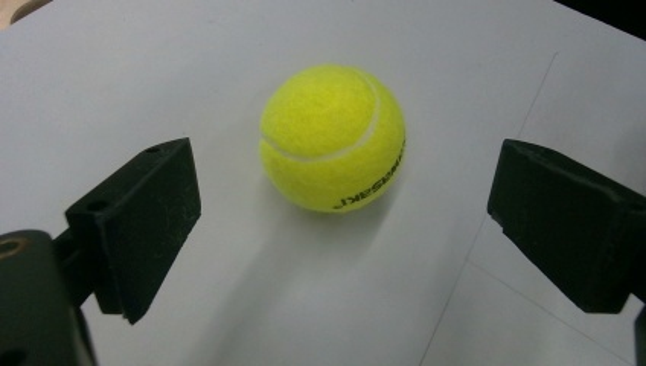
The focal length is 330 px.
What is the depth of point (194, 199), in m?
0.09
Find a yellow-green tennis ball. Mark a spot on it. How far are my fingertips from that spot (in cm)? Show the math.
Where the fingertips would meet: pixel (337, 168), depth ≈ 10.8 cm
Yellow-green tennis ball: pixel (332, 130), depth ≈ 12.1 cm
Ahead = object depth - fingertip depth = 12.1 - 10.8 = 1.3 cm
Right of the fingertips ≈ -0.1 cm
Down from the fingertips ≈ -1.5 cm
Straight-line distance = sqrt(ahead^2 + right^2 + down^2) = sqrt(1.3^2 + (-0.1)^2 + (-1.5)^2) = 2.0 cm
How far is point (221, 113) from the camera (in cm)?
18.9
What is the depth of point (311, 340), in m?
0.14
